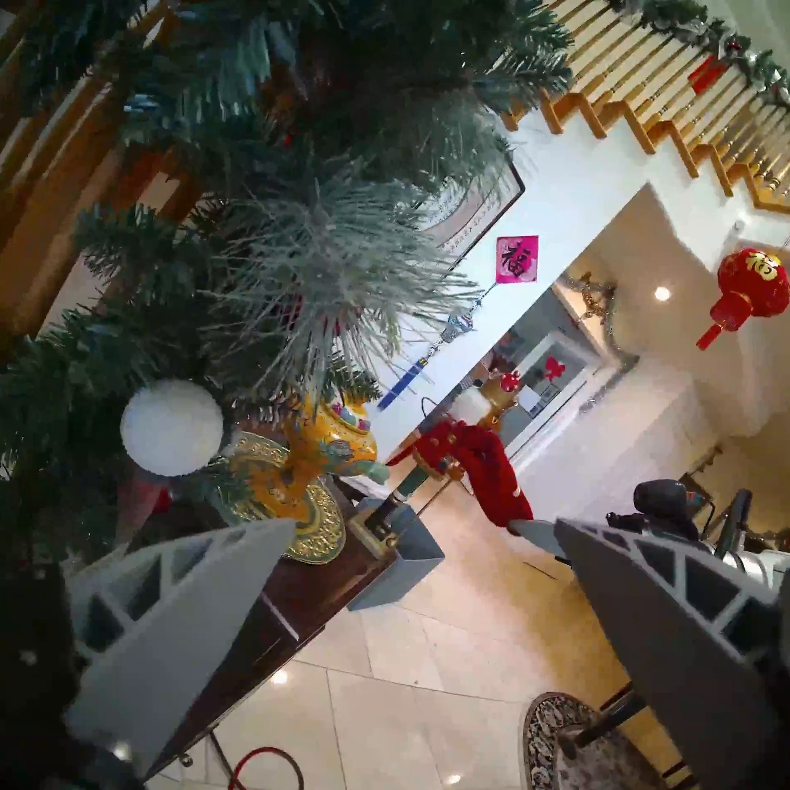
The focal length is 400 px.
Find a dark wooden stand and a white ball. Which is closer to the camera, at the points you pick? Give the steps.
Dark wooden stand: pixel (301, 597), depth ≈ 47.0 cm
White ball: pixel (172, 420), depth ≈ 25.2 cm
Compare the depths: 25.2 < 47.0
Closer: white ball
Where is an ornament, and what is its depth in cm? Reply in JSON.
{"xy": [752, 279], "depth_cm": 175.6}
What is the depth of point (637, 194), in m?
2.096
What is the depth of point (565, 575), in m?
4.091
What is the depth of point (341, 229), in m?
0.201
